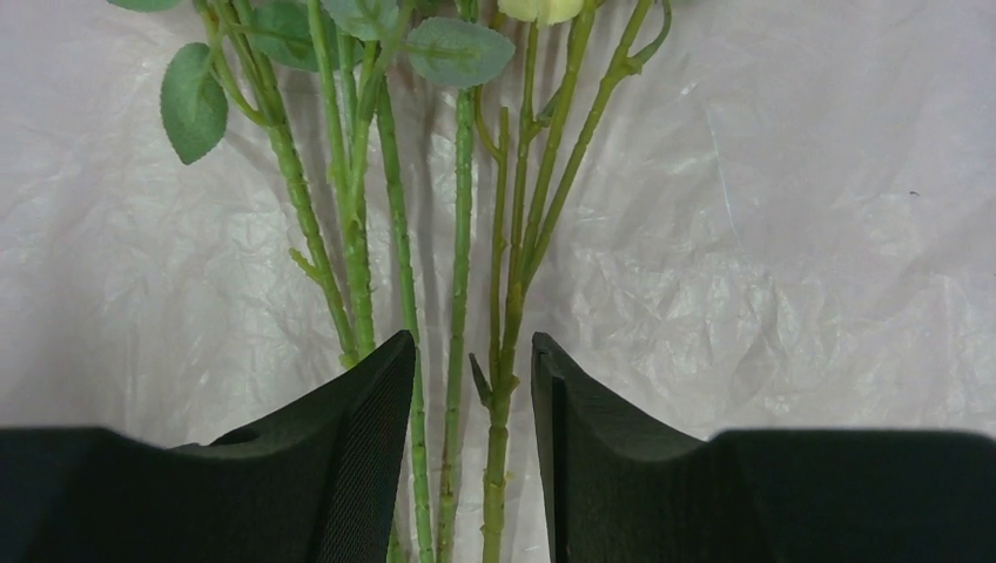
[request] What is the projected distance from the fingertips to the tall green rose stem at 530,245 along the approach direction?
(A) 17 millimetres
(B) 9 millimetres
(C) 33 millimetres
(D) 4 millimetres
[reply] C
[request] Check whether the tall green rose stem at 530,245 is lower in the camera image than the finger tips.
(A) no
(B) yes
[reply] A
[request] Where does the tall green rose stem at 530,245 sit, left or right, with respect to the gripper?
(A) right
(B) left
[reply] A
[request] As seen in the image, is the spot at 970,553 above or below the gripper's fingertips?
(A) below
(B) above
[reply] A
